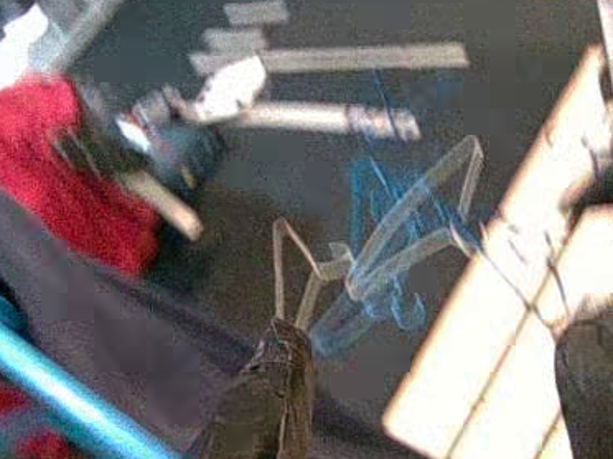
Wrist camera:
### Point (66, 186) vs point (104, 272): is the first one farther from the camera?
yes

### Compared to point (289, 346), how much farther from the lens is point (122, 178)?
Point (122, 178) is farther by 107.2 cm.

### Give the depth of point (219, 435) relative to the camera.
It's 7.6 cm away.

